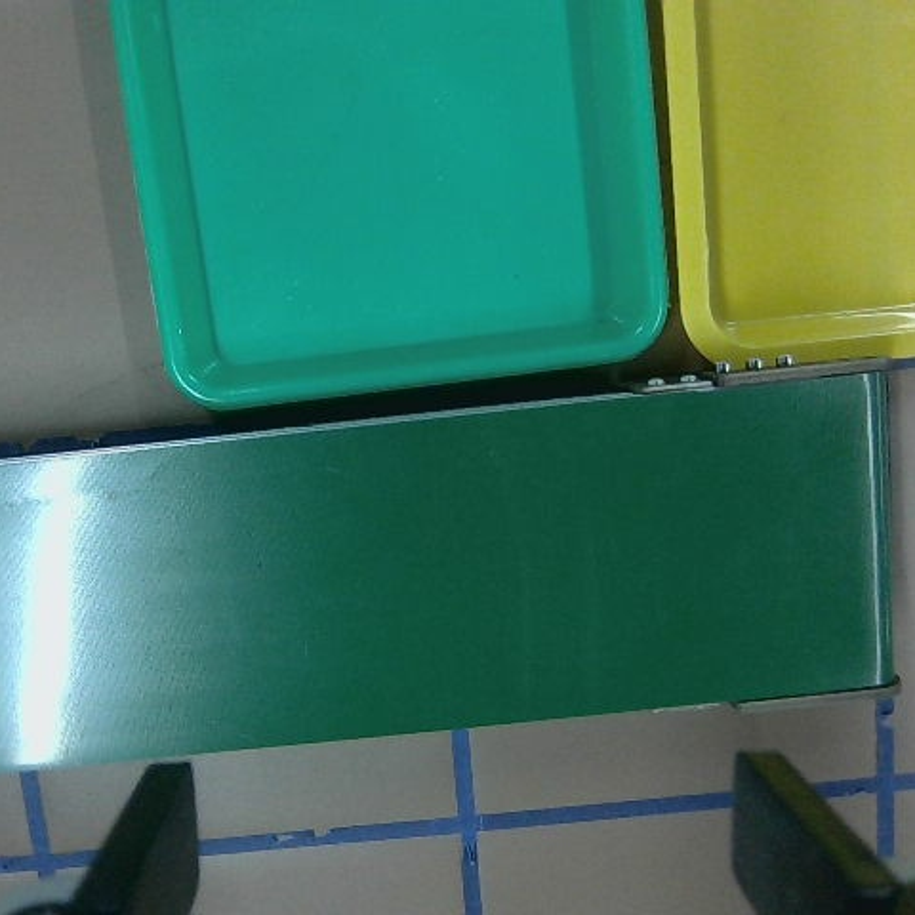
Question: What is the current distance between the fingertips and the green tray at (403, 191)? (Unit: metres) No need to be exact.
Answer: 0.35 meters from the fingertips.

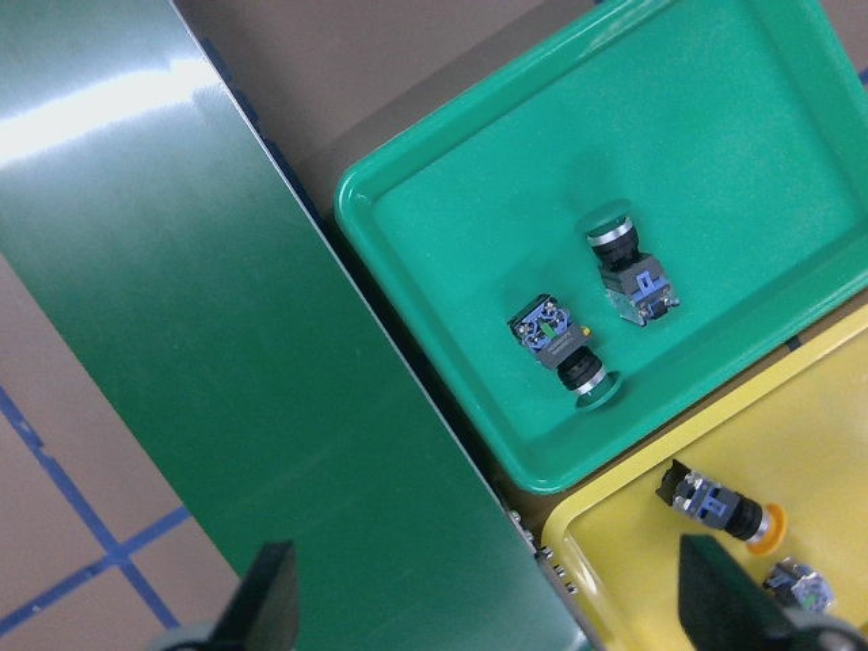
Question: What is the current distance between the fingertips and the green tray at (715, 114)? (Unit: metres) No need to be exact.
Answer: 0.39 meters from the fingertips.

